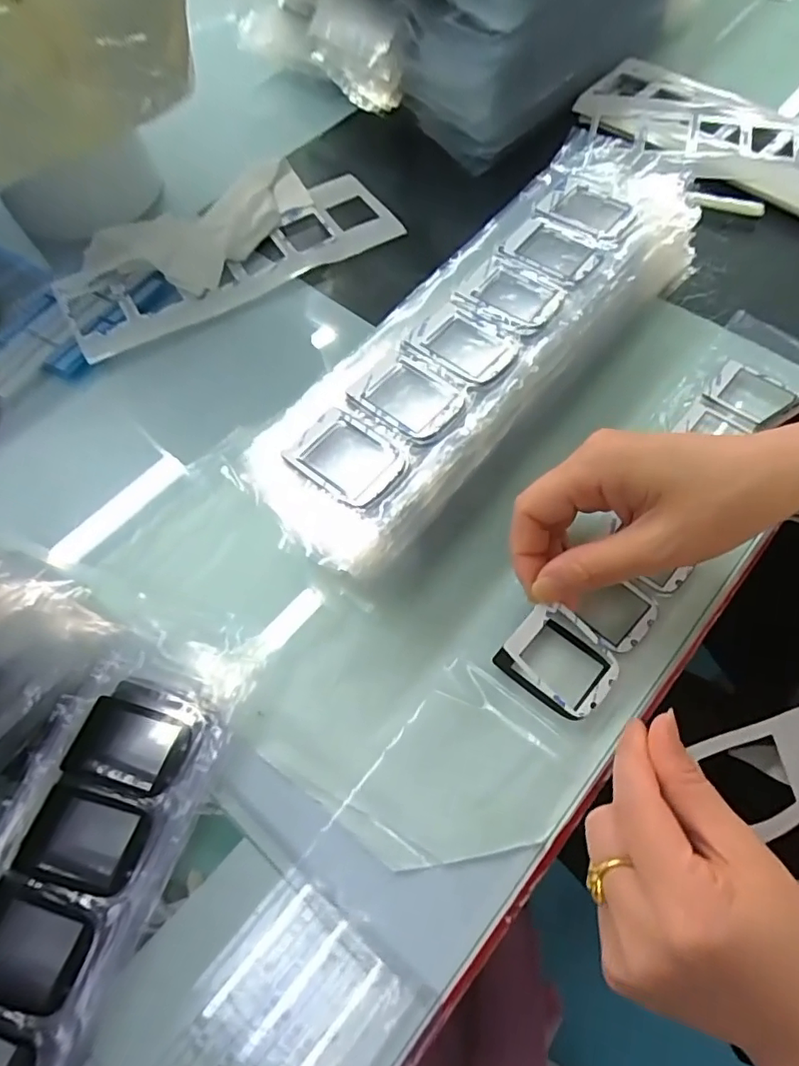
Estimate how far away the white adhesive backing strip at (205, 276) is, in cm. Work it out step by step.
Opposite edges: (64, 315), (367, 188)
True size: about 23.4 cm
Apparent size = sqrt((367 - 64)^2 + (315 - 188)^2) = 329 px
Focal length: about 570 px
Distance = focal length * true size / apparent size = 570 * 23.4 / 329 = 40.5 cm
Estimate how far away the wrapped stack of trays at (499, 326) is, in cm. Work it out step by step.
Opposite edges: (290, 536), (662, 164)
True size: about 29.3 cm
Apparent size = sqrt((662 - 290)^2 + (536 - 164)^2) = 526 px
Distance = focal length * true size / apparent size = 570 * 29.3 / 526 = 31.8 cm
